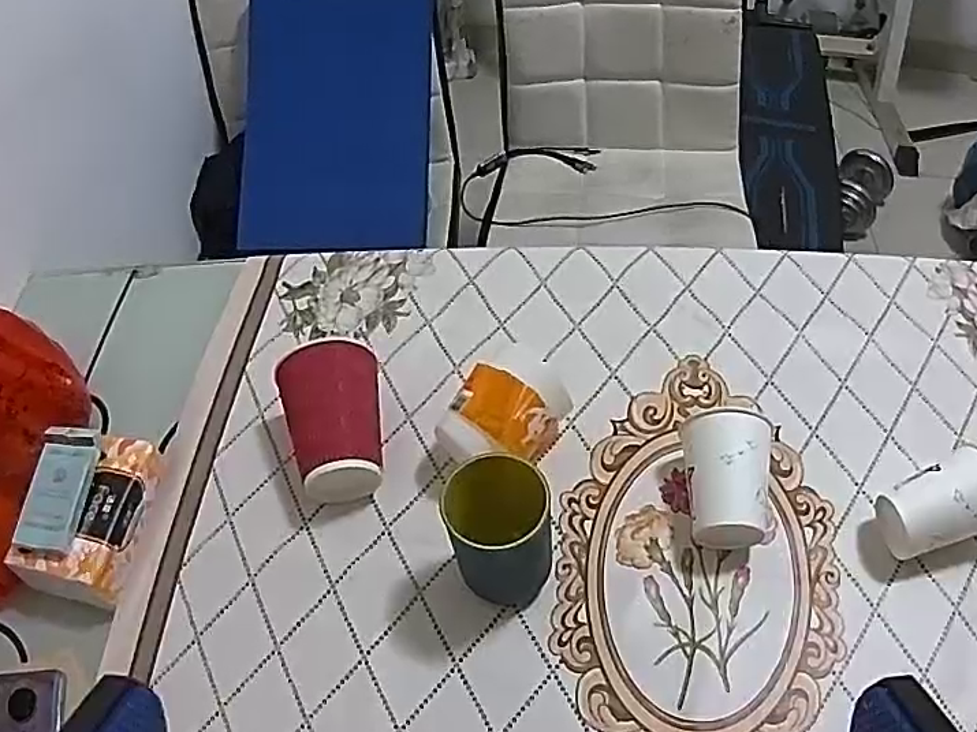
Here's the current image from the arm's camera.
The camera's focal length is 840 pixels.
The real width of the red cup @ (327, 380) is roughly 7 cm.
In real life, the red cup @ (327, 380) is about 13 cm long.
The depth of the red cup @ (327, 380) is 63 cm.
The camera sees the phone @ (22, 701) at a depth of 56 cm.
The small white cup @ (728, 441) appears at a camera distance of 58 cm.
